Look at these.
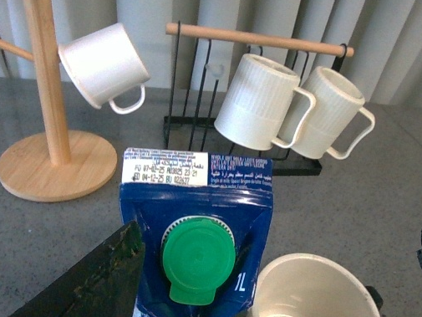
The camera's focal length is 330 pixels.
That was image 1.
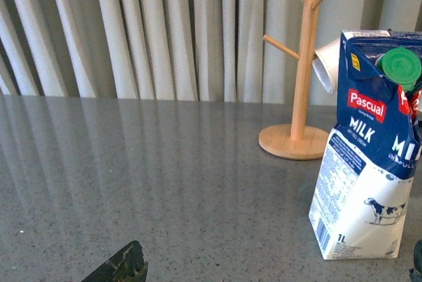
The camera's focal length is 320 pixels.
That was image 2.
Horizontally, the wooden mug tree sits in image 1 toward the left.
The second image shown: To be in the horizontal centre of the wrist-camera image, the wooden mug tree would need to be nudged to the left.
